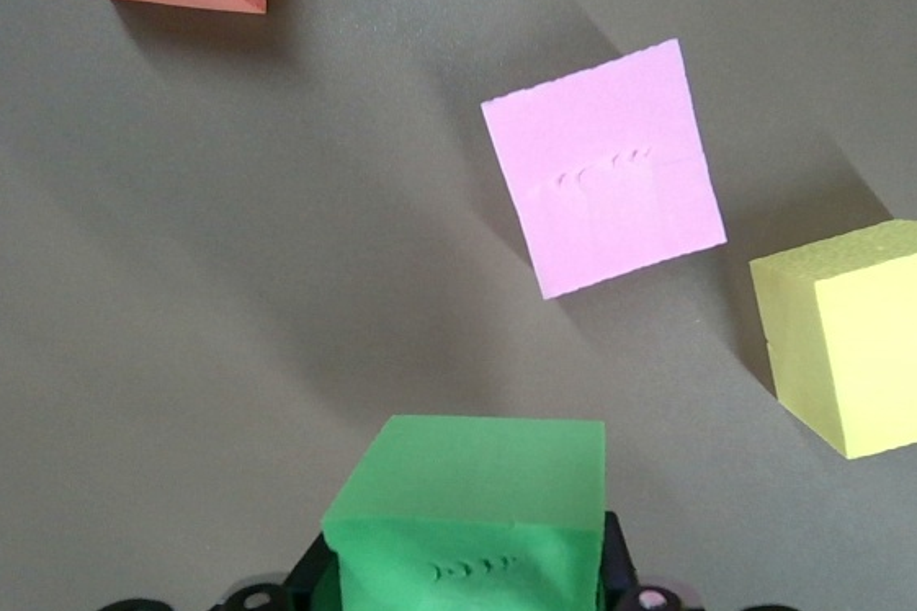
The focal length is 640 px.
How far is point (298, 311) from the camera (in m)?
0.264
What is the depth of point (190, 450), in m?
0.278
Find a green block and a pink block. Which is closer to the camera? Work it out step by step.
Green block: at (463, 526), depth ≈ 12.8 cm
Pink block: at (600, 154), depth ≈ 19.0 cm
Depths: 12.8 < 19.0
Closer: green block
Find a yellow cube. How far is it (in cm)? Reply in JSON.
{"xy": [891, 319], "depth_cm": 19.8}
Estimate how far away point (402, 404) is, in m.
0.271
